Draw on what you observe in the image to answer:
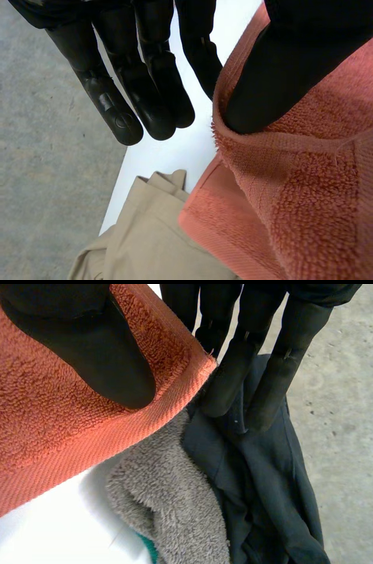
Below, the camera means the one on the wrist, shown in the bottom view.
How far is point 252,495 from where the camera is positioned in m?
0.17

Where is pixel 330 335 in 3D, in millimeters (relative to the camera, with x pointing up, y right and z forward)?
(182, 294, 483)

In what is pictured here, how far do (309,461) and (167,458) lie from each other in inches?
22.67

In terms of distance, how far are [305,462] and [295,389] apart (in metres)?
0.21

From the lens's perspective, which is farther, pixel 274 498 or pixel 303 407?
pixel 303 407

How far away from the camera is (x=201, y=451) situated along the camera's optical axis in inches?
6.97

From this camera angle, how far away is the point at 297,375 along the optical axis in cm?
53.9

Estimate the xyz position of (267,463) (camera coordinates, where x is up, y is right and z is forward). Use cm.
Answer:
(-2.8, 5.7, 16.8)

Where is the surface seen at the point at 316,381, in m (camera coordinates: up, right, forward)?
(0.096, 0.293, 0.532)

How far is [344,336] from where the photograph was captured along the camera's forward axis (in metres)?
0.48

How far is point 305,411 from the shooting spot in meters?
0.57

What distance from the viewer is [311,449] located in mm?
612

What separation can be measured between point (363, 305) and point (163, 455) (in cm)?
50.8

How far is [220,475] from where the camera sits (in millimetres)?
172

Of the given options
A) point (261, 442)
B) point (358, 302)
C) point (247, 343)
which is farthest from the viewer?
point (358, 302)

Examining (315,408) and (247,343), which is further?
(315,408)

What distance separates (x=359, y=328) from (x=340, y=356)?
2.36 inches

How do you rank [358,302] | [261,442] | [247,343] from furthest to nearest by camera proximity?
[358,302]
[261,442]
[247,343]

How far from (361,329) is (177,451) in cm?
49.7

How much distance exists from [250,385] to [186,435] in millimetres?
60

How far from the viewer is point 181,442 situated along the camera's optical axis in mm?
182

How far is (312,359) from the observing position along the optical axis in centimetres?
51.4

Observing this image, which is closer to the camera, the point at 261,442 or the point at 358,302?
the point at 261,442
